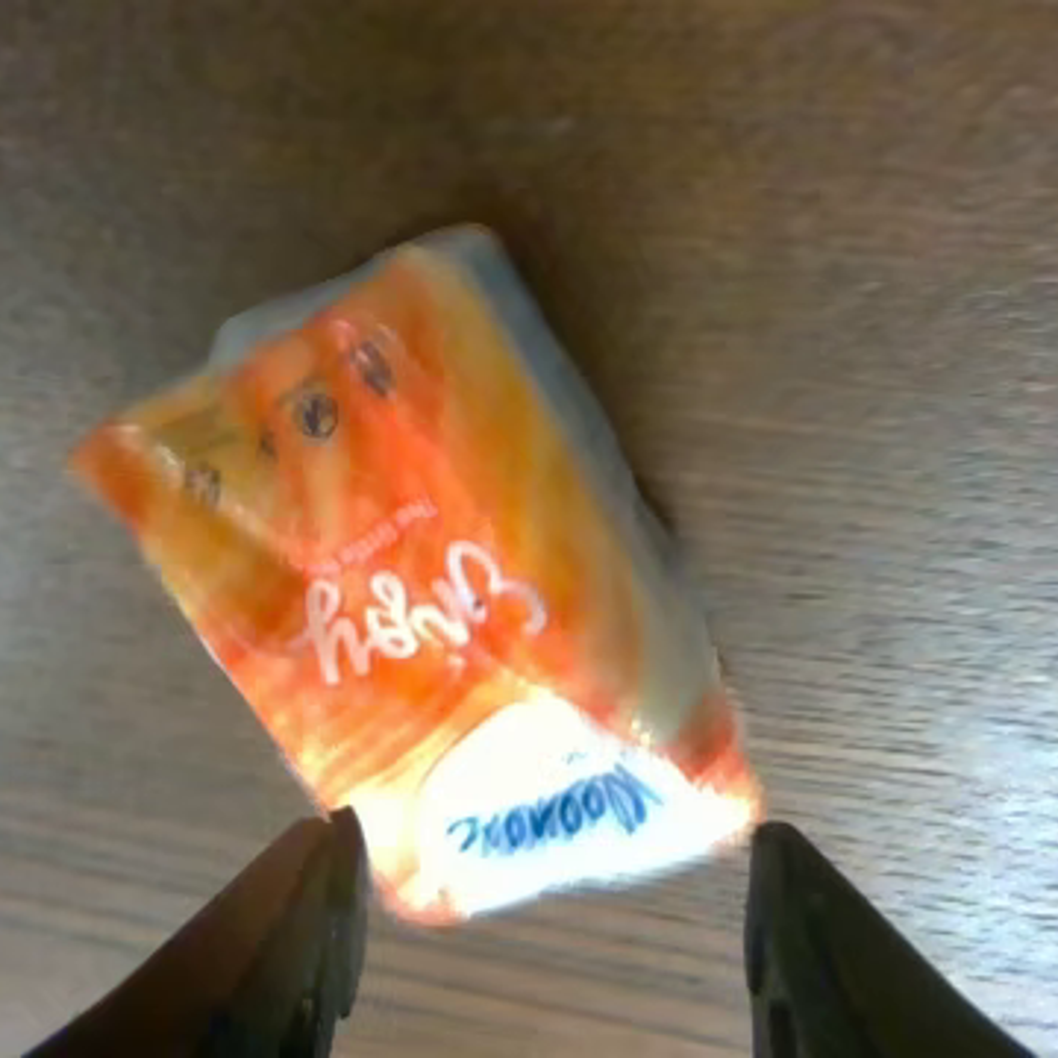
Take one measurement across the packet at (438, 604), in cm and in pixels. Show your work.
True size ≈ 5.2 cm
Opposite edges: (260, 714), (633, 485)
Apparent size = √((633 - 260)² + (714 - 485)²) = 438 px
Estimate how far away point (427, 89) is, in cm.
10.8
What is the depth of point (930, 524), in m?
0.119
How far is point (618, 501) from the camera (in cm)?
11.5
